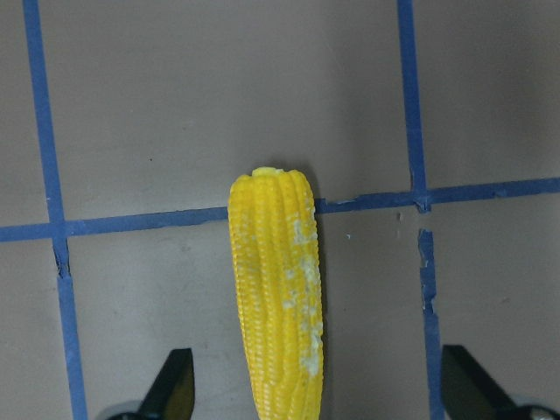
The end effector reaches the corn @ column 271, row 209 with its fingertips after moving 1.9cm left, 5.1cm up and 6.7cm forward.
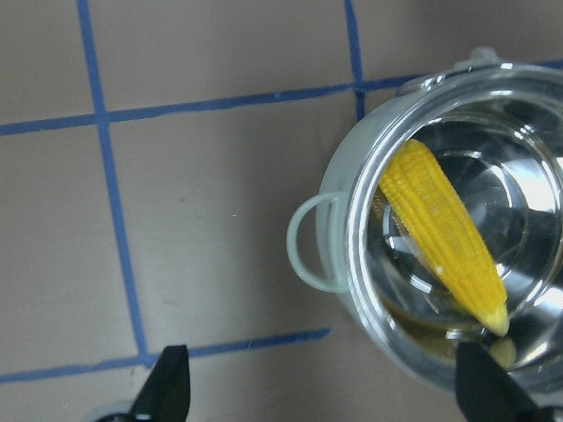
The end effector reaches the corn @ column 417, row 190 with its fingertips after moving 8.7cm right, 4.3cm up and 17.8cm forward.
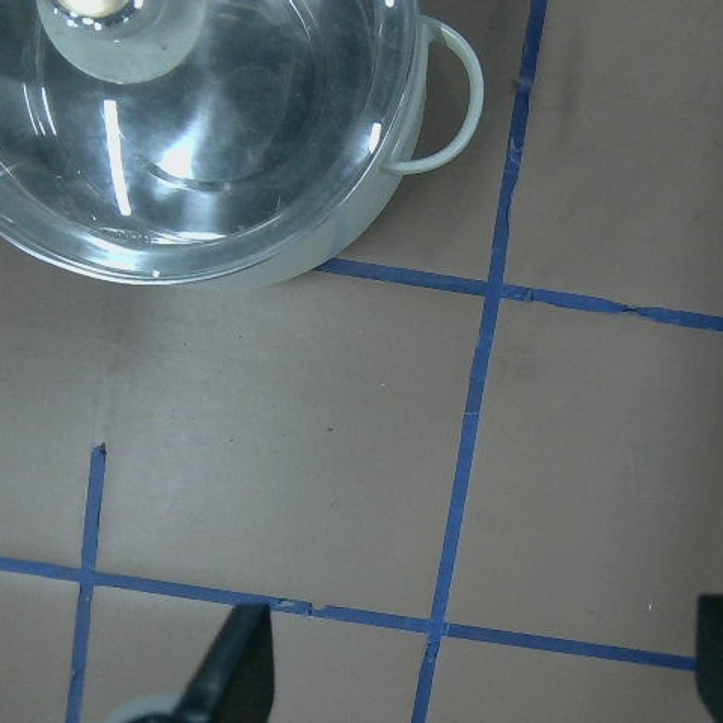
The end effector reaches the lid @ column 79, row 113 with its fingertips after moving 19.9cm left, 16.6cm up and 23.2cm forward.
